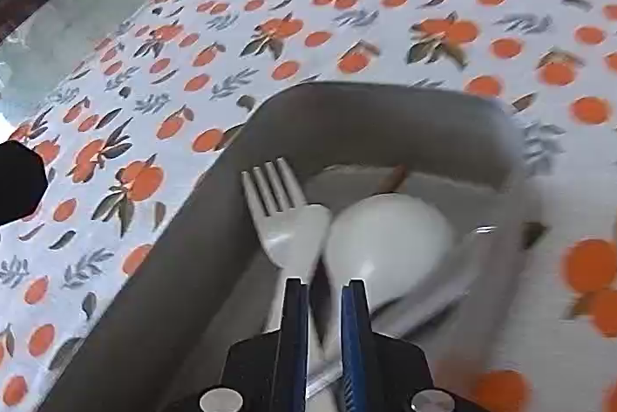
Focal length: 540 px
Not the length, the width: how wide is the white spoon at column 389, row 241?
Answer: The white spoon at column 389, row 241: about 5.2 centimetres.
